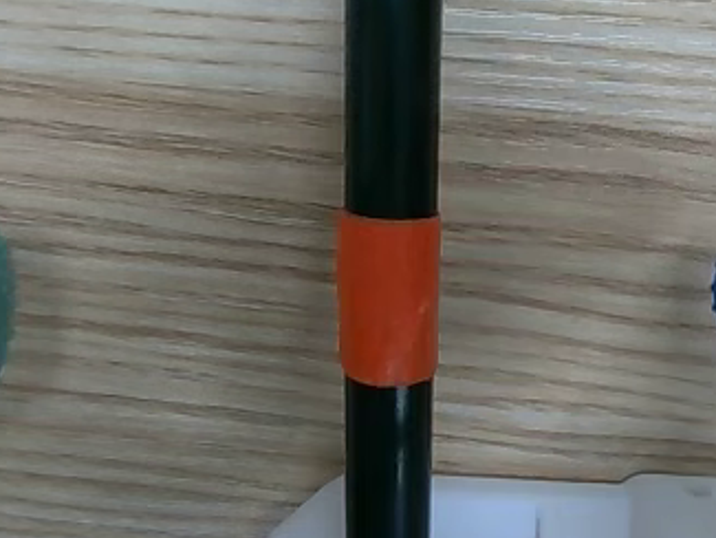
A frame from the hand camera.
[request] Where along the depth axis is the black rod at column 391, row 148, counting from the camera?
a) 10 cm
b) 21 cm
[reply] a)
[request] So how far away from us is the spot at column 203, row 305 in this picture?
a) 55 cm
b) 28 cm
c) 14 cm
[reply] c)
[request] Please report the distance between the lens and the spot at column 439, row 468.
a) 4 cm
b) 9 cm
c) 6 cm
d) 15 cm
[reply] d)
